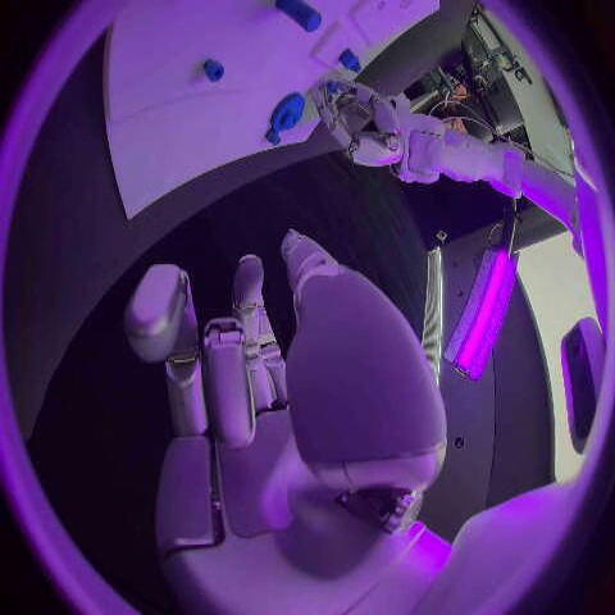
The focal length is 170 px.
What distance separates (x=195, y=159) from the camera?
160 mm

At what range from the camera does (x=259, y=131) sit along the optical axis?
8.17 inches

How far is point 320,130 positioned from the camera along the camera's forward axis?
0.379m

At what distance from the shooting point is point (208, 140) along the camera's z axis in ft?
0.497

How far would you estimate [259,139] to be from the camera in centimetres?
22.5

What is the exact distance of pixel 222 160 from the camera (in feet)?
0.671

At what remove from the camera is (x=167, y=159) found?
123mm

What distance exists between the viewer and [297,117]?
0.213 m
